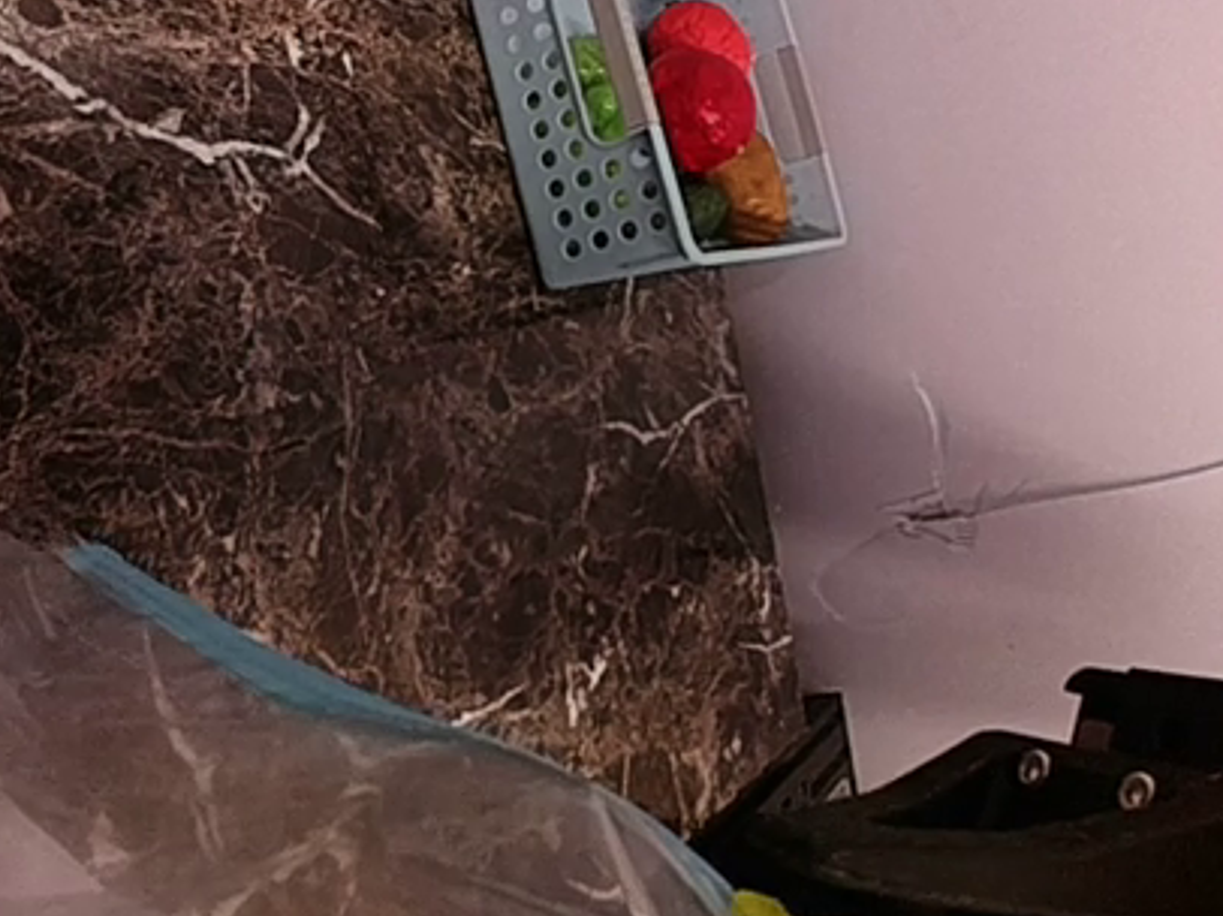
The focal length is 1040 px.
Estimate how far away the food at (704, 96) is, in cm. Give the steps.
True size ≈ 7.0 cm
Opposite edges: (689, 50), (726, 162)
Size in the image = sqrt((726 - 689)^2 + (162 - 50)^2) = 118 px
Depth = focal length * true size / size in the image = 1040 * 7.0 / 118 = 61.7 cm
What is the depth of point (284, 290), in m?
0.338
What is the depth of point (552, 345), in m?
0.489
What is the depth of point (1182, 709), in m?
0.166
